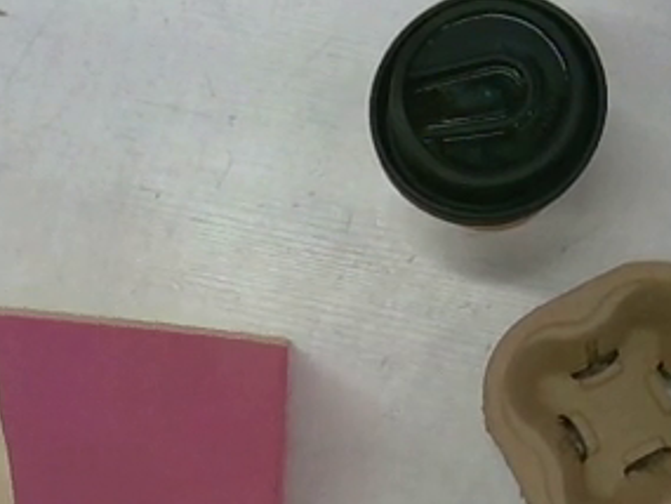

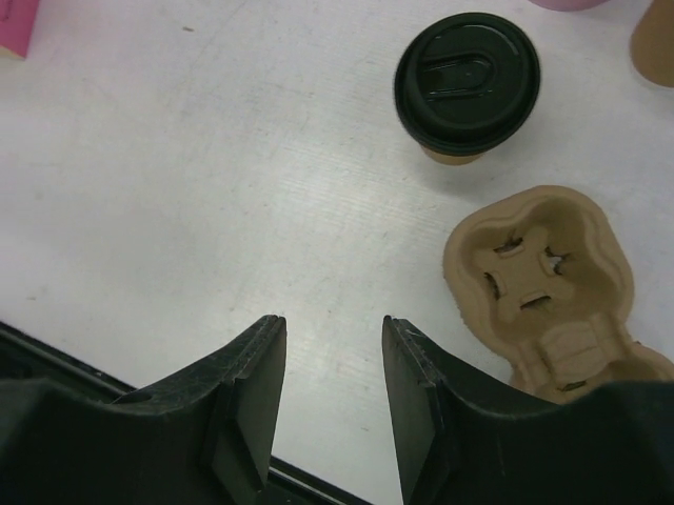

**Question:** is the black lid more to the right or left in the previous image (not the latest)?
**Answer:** right

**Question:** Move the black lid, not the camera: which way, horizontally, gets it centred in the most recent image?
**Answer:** left

